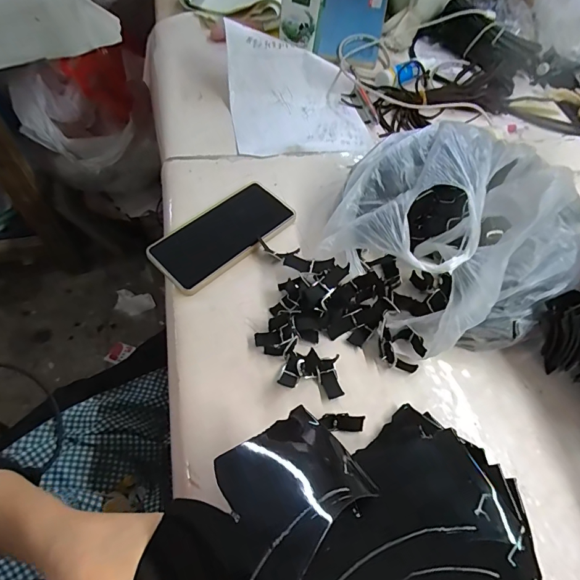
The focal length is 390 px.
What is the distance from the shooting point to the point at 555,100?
641 mm

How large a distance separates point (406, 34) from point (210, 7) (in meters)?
0.349

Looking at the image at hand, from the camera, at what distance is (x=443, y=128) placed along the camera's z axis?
0.428m

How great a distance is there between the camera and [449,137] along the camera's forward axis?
41.4 centimetres

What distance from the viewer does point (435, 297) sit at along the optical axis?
39.2 centimetres

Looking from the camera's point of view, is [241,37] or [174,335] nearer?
[174,335]

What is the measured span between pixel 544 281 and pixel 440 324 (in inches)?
3.77

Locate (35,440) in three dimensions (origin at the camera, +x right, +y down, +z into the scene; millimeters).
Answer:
(-283, 167, 407)

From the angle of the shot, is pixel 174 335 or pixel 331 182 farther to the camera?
pixel 331 182

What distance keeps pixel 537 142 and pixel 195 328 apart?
0.548 metres

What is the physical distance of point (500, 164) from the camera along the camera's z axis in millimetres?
411

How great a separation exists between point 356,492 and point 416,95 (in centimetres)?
55.3

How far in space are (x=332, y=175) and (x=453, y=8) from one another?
40.0cm

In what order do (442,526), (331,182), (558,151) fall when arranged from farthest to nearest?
(558,151), (331,182), (442,526)

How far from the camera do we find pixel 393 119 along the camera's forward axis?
1.909 ft

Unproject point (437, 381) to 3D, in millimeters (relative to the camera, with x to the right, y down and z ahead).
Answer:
(142, 89, 377)

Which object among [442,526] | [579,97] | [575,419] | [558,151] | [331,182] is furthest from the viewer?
[579,97]

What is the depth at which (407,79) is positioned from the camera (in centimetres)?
60.8

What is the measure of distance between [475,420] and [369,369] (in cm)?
10.4

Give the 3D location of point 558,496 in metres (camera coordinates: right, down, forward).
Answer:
(0.224, 0.174, 0.328)

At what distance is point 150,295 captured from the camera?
1.154 m

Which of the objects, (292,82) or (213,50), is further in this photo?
(213,50)

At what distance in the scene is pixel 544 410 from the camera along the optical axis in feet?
1.214
